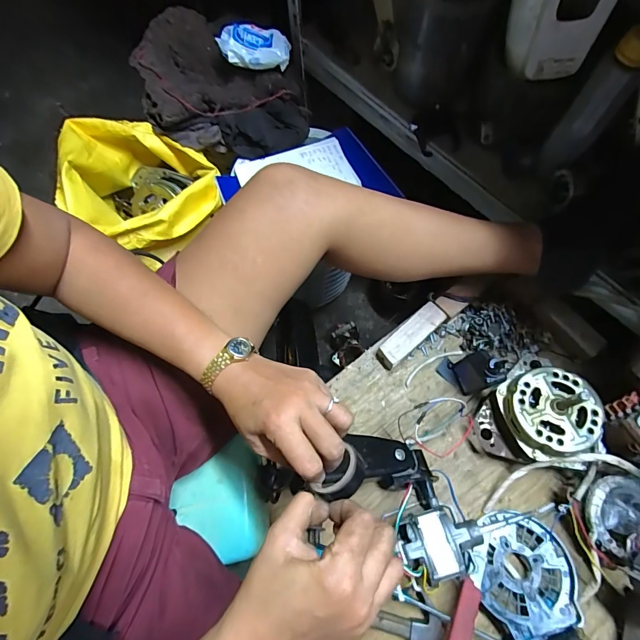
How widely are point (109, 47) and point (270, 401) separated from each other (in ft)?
5.456

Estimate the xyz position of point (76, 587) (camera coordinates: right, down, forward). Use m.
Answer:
(-0.178, 0.196, 0.272)

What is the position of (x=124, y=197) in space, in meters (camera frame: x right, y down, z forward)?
(-0.417, -0.261, 0.792)

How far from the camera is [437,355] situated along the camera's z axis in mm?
626

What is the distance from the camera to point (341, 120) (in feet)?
2.418

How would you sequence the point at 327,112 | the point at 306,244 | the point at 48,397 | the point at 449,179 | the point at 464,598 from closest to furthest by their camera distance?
1. the point at 48,397
2. the point at 306,244
3. the point at 464,598
4. the point at 449,179
5. the point at 327,112

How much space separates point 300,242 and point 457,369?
1.128 ft

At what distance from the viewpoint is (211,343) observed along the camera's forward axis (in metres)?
0.346

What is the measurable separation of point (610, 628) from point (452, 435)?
0.993 ft

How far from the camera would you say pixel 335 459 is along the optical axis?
28.6 cm

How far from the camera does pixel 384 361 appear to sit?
61.5 centimetres

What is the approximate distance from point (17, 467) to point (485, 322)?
1.914ft

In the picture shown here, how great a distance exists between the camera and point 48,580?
0.219 m

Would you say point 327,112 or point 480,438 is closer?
point 480,438

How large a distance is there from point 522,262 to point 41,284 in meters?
0.563

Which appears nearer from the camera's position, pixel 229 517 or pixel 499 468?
pixel 229 517

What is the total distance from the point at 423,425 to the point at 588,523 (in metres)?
0.234

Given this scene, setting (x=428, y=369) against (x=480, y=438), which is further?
(x=428, y=369)

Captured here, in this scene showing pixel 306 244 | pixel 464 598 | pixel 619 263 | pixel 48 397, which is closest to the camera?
pixel 48 397

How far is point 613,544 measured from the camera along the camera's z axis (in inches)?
18.46

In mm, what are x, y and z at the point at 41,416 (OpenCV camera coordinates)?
(-180, 62, 241)

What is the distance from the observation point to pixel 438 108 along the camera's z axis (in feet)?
2.128

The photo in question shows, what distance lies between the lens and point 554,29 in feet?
1.509
